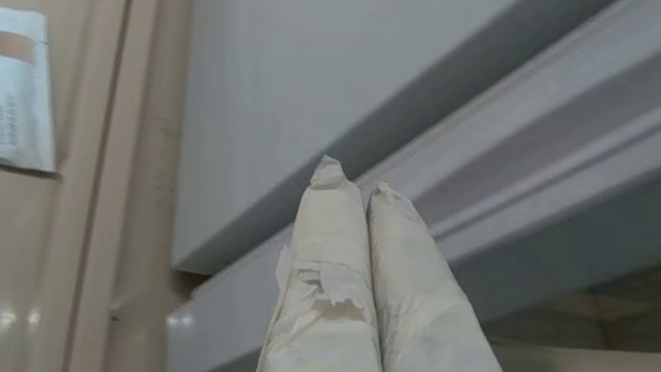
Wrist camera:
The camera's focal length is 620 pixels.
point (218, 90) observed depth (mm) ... 349
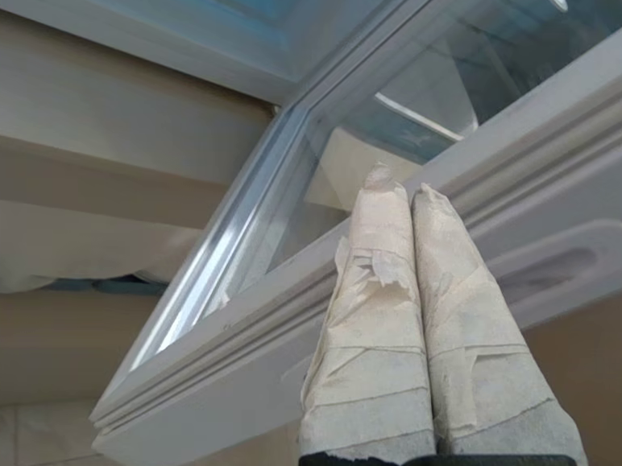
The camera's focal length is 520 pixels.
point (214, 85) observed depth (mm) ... 534
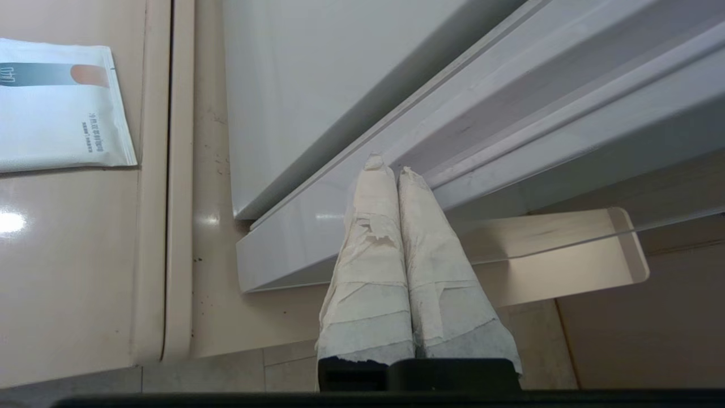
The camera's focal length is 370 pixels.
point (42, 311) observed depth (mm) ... 216
